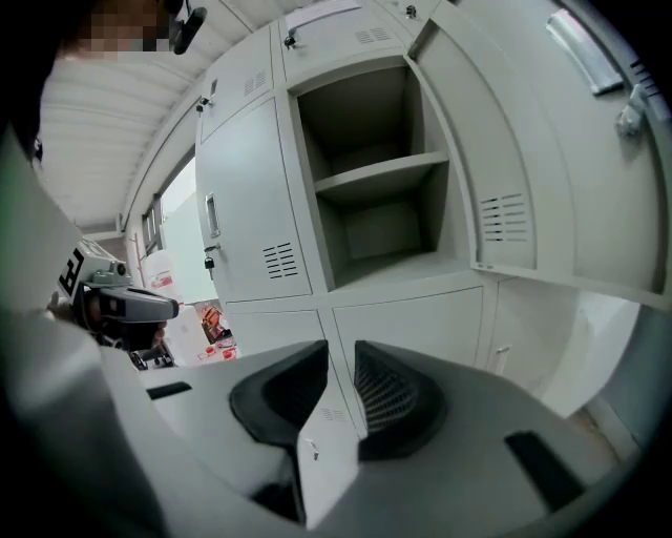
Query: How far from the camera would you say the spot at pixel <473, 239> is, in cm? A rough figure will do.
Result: approx. 20 cm
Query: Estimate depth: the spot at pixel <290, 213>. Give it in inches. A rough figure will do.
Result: approx. 10 in
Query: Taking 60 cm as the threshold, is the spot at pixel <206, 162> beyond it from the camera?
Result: no
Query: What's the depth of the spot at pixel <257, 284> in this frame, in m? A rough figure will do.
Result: approx. 0.32 m
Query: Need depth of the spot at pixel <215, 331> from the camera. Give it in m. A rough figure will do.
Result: approx. 1.13 m
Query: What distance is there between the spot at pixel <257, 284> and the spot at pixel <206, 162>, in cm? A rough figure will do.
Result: approx. 35 cm
